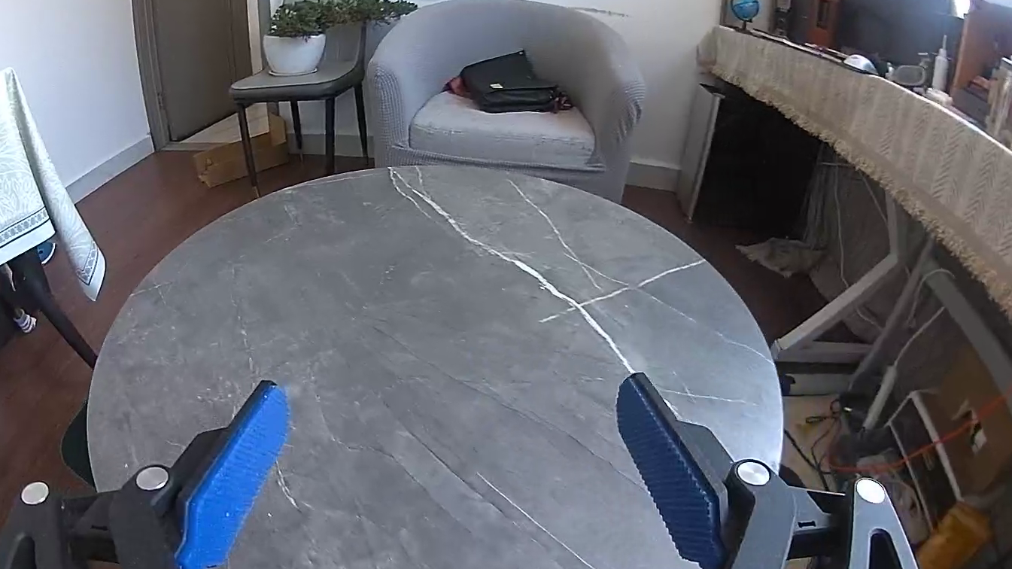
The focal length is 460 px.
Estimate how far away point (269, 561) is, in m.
0.16
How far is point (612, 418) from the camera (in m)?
0.23
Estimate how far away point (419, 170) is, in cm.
51.0
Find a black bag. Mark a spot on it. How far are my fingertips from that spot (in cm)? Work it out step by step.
Where the fingertips would meet: pixel (454, 379), depth ≈ 12.9 cm
Black bag: pixel (504, 83), depth ≈ 131.9 cm
Ahead = object depth − fingertip depth = 131.9 − 12.9 = 119.0 cm
Right of the fingertips ≈ 15.9 cm
Down from the fingertips ≈ -54.4 cm
Distance = √(ahead² + right² + down²) = √(119.0² + 15.9² + (-54.4)²) = 131.8 cm
